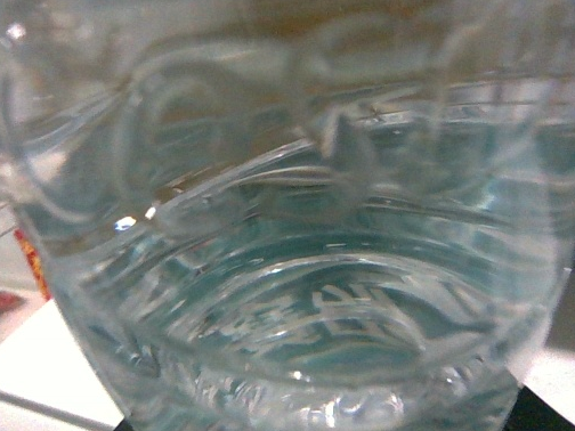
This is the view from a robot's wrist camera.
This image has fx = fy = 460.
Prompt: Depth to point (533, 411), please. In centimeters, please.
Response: 7.4 cm

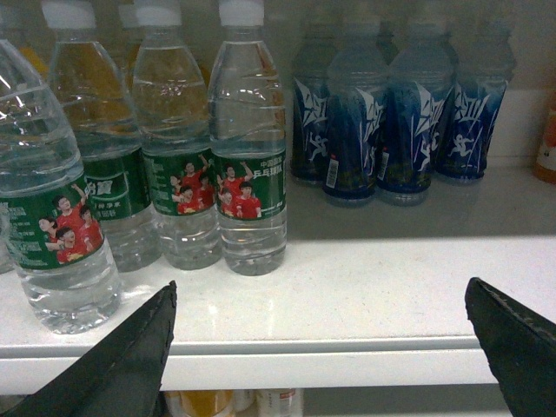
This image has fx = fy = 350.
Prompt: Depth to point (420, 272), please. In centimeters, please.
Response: 32.9 cm

